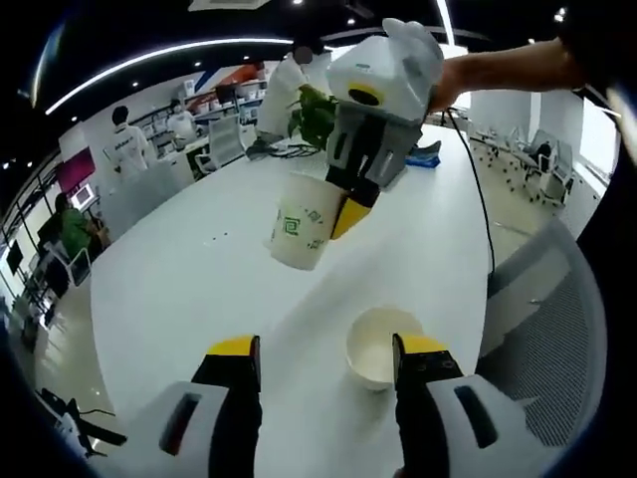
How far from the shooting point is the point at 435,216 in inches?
18.84

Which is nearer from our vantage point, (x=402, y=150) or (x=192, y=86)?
(x=402, y=150)

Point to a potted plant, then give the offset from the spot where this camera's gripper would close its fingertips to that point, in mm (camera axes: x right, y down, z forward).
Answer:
[314,115], offset (-33, -503, 547)

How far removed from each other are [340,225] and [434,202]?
45.0 cm

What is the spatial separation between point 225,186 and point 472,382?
0.909m

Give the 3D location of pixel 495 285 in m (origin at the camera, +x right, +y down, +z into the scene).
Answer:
(0.361, 0.096, 0.328)

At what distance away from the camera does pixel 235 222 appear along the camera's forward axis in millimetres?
554

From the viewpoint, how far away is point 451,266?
0.353 meters

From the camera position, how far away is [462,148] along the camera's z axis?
37.67 inches

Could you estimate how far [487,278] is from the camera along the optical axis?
0.315 m

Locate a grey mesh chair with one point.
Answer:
(557, 329)

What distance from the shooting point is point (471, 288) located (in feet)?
1.006

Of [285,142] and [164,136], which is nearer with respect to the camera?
[285,142]

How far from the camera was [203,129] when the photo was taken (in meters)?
3.516

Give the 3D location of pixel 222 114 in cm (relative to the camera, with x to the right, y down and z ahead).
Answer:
(-247.2, -306.5, 405.1)

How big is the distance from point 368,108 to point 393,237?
33.1 centimetres

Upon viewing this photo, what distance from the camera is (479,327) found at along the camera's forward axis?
24.8cm

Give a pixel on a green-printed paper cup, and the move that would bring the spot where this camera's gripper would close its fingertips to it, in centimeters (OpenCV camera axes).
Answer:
[302,234], offset (-1.7, -5.5, 7.0)

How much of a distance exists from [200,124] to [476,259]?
213.60 inches

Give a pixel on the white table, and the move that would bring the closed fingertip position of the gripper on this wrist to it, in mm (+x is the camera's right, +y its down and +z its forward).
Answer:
(189,288), offset (-285, 53, 254)

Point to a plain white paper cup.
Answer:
(383, 344)

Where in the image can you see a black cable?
(481, 193)

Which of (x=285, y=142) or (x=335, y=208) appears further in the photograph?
(x=285, y=142)
